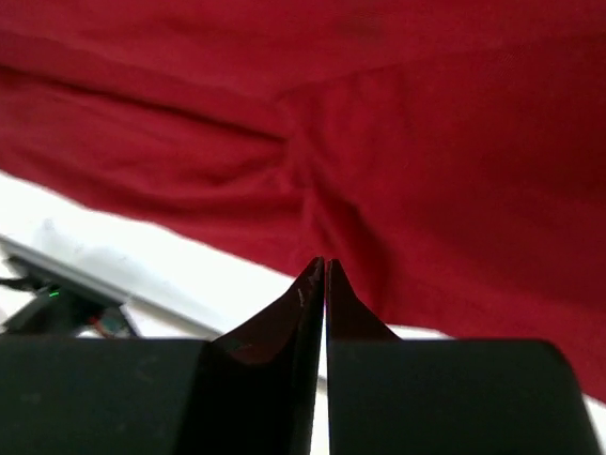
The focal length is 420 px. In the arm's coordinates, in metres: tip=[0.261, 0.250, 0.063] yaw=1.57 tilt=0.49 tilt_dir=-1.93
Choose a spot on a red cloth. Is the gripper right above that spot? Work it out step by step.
Red cloth: pixel (452, 127)
Spot straight below the gripper: (378, 194)
Offset right in the picture: about 0.026 m
Offset up in the picture: about 0.038 m
Picture right, in the arm's axes = (cos(yaw), sin(yaw)) = (cos(1.57), sin(1.57)) = (0.001, 1.000)
Picture up, in the arm's axes = (-sin(yaw), cos(yaw)) = (-1.000, 0.001)
Move = offset right * picture right + offset up * picture up = 0.026 * (0.001, 1.000) + 0.038 * (-1.000, 0.001) = (-0.038, 0.026) m
Target = tip + move = (0.261, 0.250) + (-0.038, 0.026) = (0.223, 0.276) m
Distance to move = sqrt((-0.038)^2 + 0.026^2) = 0.046 m
Lined up (within 0.02 m)? 0.046 >= 0.02, so no
